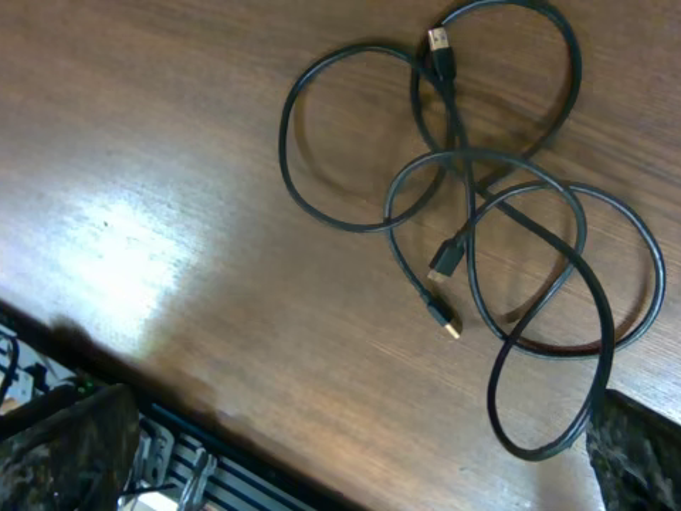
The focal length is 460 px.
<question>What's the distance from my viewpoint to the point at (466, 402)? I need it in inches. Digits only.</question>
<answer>13.6</answer>
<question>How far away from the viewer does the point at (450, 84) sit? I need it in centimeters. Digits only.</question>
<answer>29.8</answer>
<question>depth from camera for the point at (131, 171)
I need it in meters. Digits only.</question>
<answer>0.407</answer>
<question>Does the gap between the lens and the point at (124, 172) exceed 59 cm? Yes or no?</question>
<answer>No.</answer>
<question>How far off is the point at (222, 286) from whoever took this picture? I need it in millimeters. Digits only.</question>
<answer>399</answer>
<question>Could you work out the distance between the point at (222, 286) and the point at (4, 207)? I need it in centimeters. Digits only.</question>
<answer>25.4</answer>
